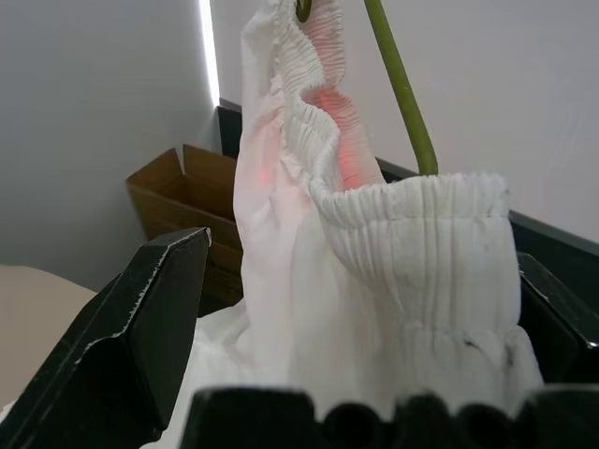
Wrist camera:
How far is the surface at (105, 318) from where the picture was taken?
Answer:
6 cm.
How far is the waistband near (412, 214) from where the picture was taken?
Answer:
6 cm.
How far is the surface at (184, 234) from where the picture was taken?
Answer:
9 cm.
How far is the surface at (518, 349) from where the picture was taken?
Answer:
7 cm.
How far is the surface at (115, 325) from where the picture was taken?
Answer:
6 cm.
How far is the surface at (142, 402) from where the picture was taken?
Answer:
7 cm.
